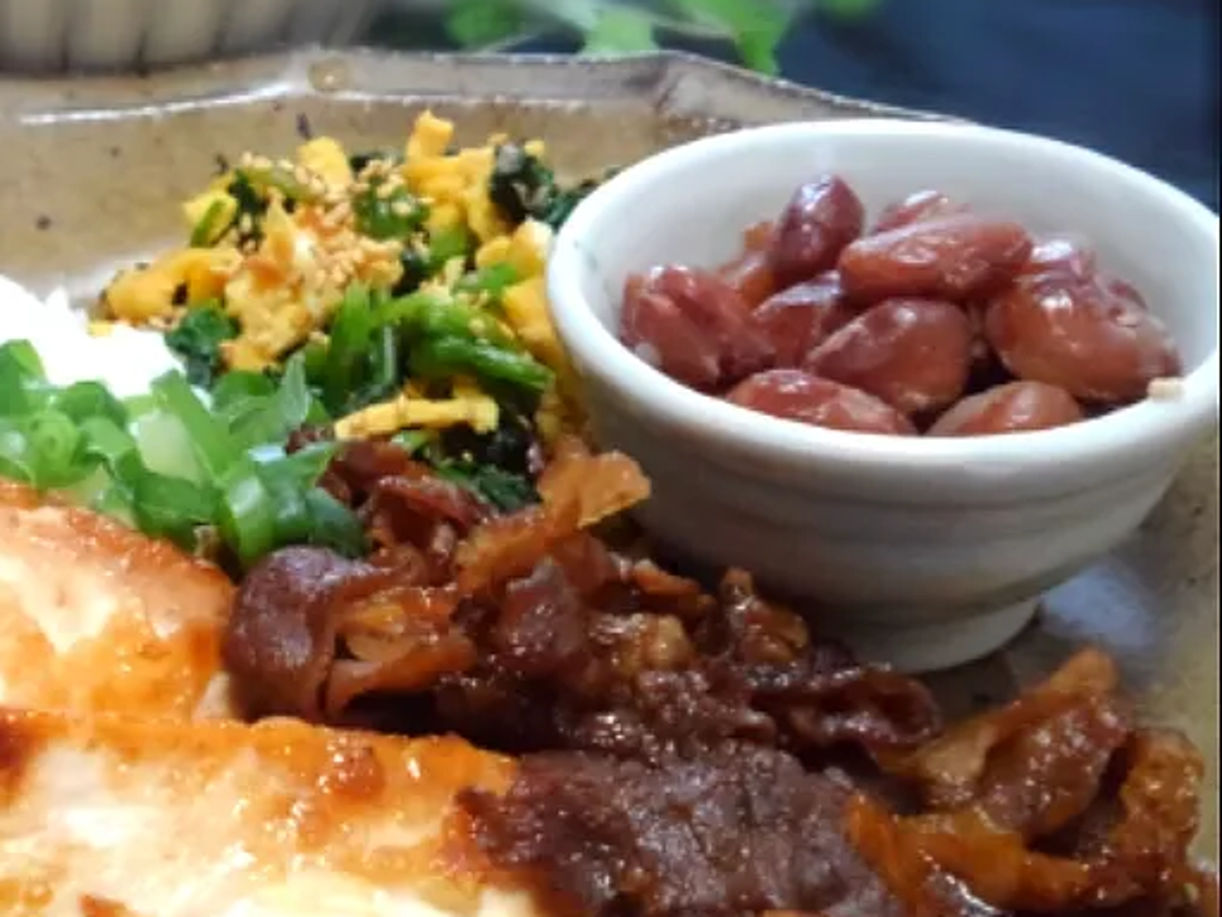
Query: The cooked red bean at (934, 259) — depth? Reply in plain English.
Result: It's roughly 12.5 inches from the lens.
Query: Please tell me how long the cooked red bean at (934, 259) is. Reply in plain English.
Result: That's around 0.9 inches.
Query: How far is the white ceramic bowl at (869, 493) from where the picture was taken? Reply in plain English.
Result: Its depth is about 13.2 inches.
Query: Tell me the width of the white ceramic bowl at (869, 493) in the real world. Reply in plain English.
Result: It measures about 3.1 inches.
